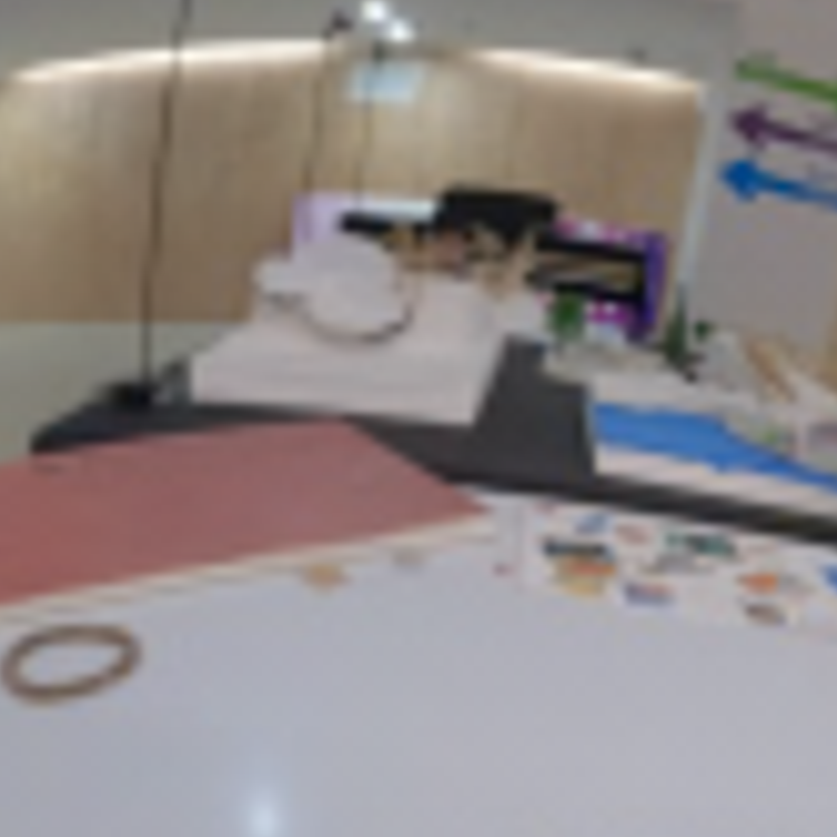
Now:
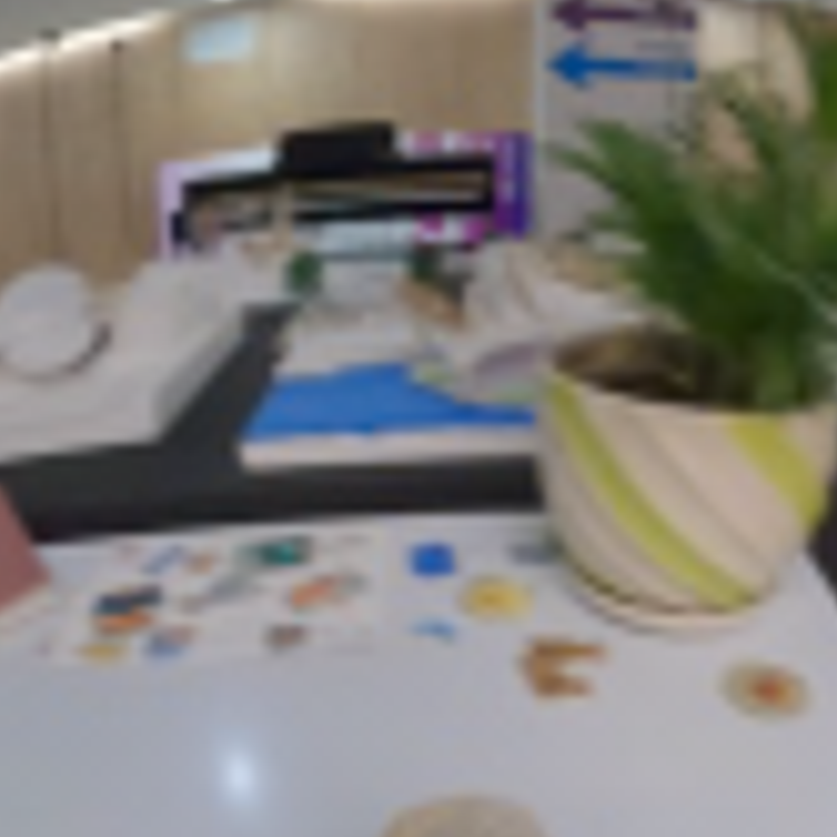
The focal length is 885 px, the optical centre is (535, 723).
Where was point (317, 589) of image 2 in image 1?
[766, 582]
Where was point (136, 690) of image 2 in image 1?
[628, 629]
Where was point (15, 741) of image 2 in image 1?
[520, 643]
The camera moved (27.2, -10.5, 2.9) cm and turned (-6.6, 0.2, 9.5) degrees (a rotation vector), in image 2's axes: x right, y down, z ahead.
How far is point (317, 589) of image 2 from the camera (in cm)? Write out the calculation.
Same point in image 1: (766, 582)
Lens distortion: small
Without the rotation = (766, 582) rotated by (6.6, -0.2, -9.5) degrees = (733, 438)
Disparity in x = 733 - 317 = 416 px
Pixels from centre = 733 - 535 = 198 px
Depth = (focal length · move right - pixels from centre · move ahead) / disparity = (885 · 27.2 - 198 · 2.9) / 416 = (24072 - 574.2) / 416 = 23497.8 / 416 = 56.5 cm
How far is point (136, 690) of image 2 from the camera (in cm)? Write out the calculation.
Same point in image 1: (628, 629)
Lens distortion: too large to triangulate
Depth ≈ 47.4 cm
